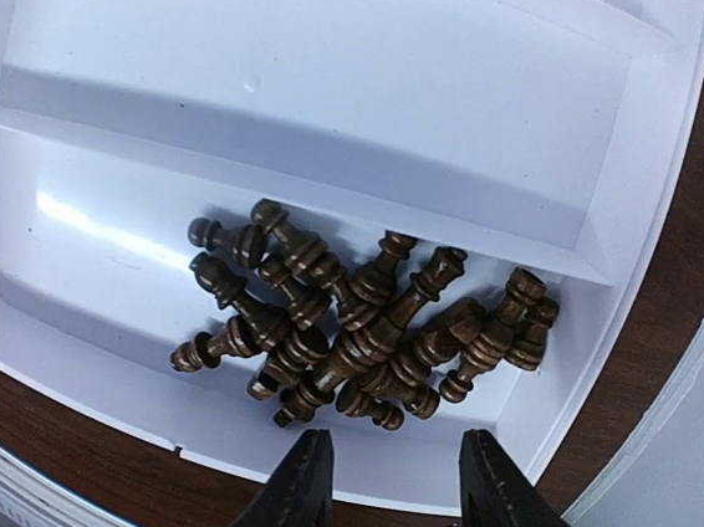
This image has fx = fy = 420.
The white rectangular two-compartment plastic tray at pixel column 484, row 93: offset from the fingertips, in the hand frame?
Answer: The white rectangular two-compartment plastic tray is 3.0 cm right, 7.4 cm up and 7.9 cm forward.
